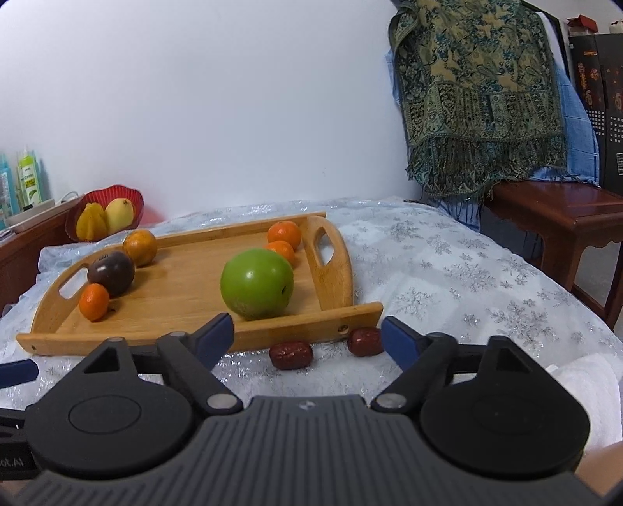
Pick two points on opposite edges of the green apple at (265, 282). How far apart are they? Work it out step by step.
True size ≈ 6.0 cm
Edge pixels: (220, 286), (294, 281)
Size in pixels = √((294 - 220)² + (286 - 281)²) = 74 px
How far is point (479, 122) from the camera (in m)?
0.61
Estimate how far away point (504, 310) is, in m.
0.23
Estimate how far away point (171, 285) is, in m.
0.31
